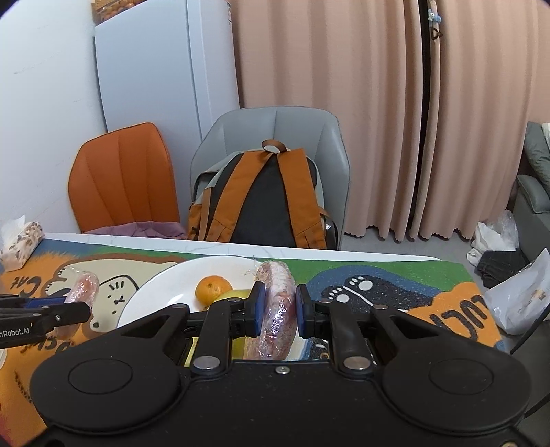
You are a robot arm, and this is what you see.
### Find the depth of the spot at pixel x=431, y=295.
Roughly 294 mm.

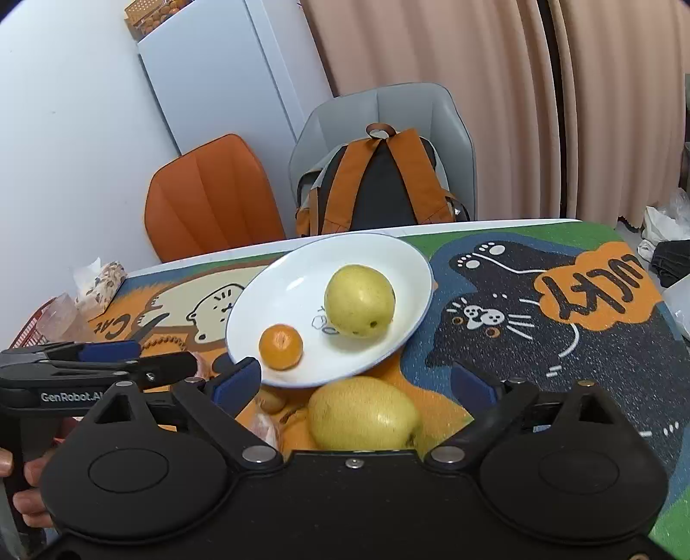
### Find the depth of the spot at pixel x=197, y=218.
Roughly 1041 mm.

